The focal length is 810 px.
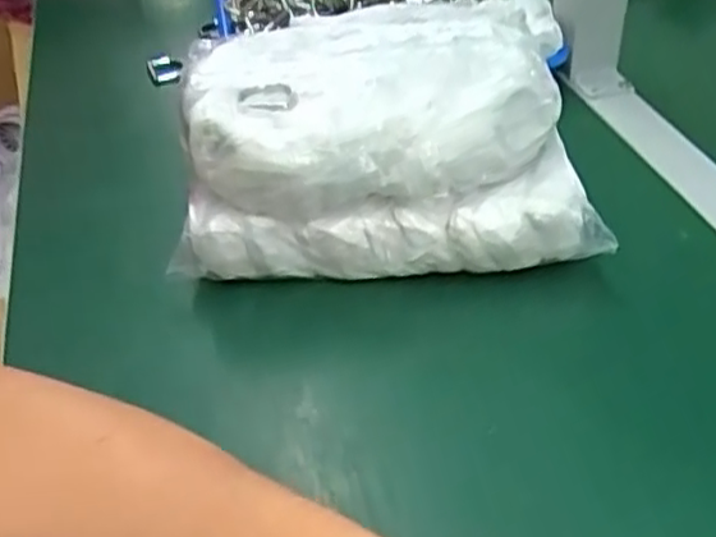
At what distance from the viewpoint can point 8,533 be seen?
0.823 ft

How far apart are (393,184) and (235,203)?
0.081 m

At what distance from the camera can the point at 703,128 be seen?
1093mm

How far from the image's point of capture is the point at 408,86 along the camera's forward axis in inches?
16.52

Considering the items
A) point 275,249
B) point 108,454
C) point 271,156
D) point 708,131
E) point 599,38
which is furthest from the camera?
point 708,131

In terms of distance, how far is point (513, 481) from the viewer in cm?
41.0

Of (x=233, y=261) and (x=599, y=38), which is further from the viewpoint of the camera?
(x=599, y=38)

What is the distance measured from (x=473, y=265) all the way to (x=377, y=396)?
0.309ft

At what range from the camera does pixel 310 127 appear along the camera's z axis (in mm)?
414

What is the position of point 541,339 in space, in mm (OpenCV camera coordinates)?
(92, 36, 403)

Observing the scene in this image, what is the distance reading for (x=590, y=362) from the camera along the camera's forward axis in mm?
397

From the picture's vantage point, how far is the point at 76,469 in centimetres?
26.0

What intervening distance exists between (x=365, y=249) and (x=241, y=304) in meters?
0.081

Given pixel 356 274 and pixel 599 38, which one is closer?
pixel 356 274

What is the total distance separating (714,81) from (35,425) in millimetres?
1013

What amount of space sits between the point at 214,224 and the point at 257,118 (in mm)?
59

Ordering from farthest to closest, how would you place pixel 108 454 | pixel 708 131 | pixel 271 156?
1. pixel 708 131
2. pixel 271 156
3. pixel 108 454

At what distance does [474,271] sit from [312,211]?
0.309 feet

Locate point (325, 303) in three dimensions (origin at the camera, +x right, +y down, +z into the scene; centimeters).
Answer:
(-1.8, 2.0, 45.7)

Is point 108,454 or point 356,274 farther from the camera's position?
point 356,274

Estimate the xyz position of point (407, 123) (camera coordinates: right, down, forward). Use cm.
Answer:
(2.5, -7.2, 40.2)

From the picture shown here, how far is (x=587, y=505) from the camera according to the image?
42.3 cm

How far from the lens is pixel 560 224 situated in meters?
0.419
